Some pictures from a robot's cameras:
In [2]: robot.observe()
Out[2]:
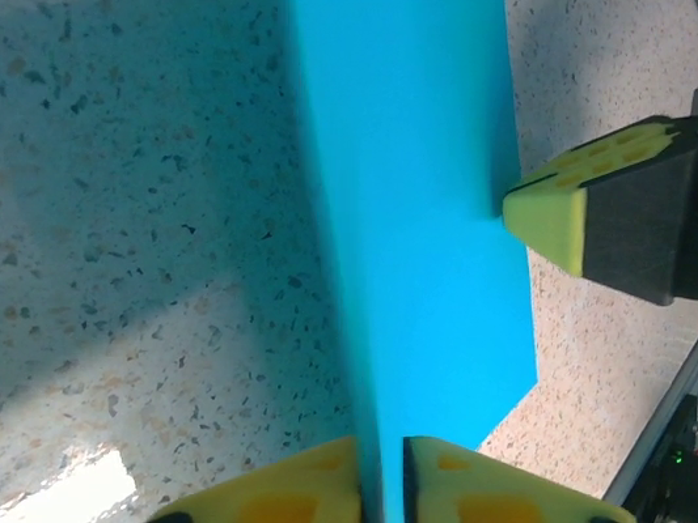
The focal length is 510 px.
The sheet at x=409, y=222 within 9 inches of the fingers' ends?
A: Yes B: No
A
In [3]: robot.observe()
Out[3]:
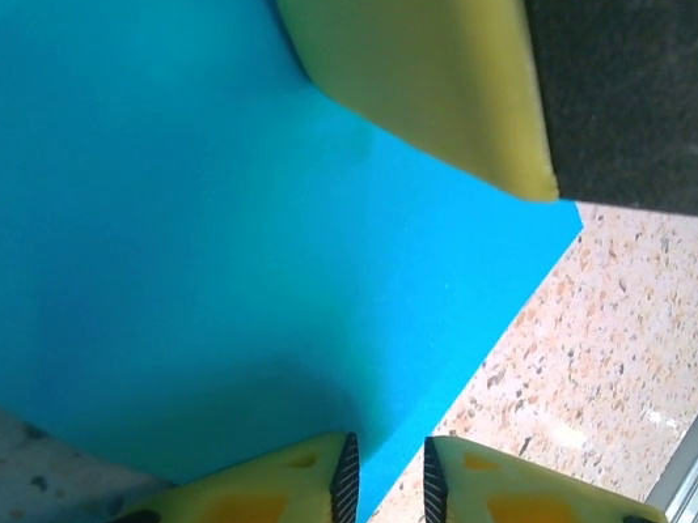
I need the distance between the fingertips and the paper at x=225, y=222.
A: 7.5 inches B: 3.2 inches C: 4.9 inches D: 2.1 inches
D
